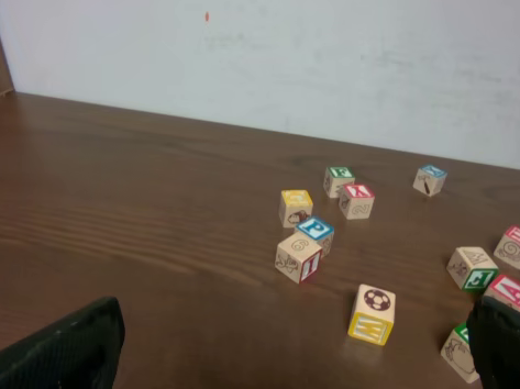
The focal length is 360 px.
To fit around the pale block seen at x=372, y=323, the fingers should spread 3 centimeters.
